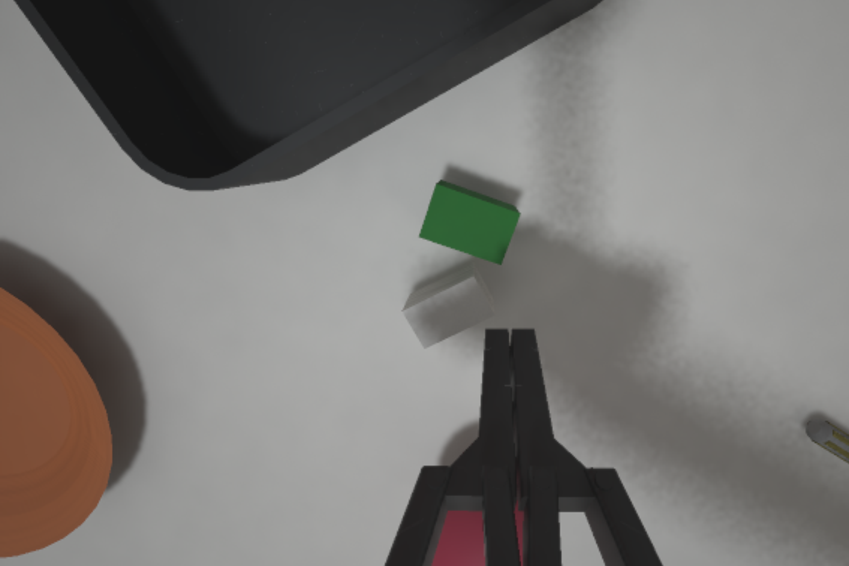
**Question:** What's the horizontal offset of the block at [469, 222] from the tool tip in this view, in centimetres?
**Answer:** I'd say 1.5cm left.

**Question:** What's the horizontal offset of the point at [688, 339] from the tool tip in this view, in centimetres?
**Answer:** I'd say 10.7cm right.

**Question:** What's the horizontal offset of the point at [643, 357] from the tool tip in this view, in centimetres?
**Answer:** I'd say 8.3cm right.

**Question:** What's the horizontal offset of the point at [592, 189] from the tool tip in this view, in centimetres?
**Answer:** I'd say 4.7cm right.

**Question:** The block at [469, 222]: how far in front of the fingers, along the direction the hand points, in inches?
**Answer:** It's 2.4in.

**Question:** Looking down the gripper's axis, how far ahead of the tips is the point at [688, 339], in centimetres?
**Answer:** Something like 5.0cm.

